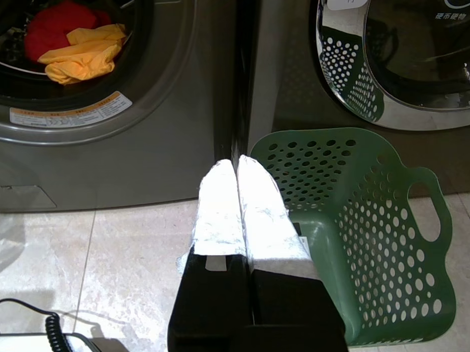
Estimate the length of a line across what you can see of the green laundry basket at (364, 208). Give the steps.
Real size ≈ 38.0 cm
Edge pixels: (324, 129), (432, 338)
Apparent size = √((432 − 324)² + (338 − 129)²) = 235 px
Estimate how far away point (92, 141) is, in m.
0.66
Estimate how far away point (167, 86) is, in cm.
57.9
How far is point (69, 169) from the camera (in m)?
0.73
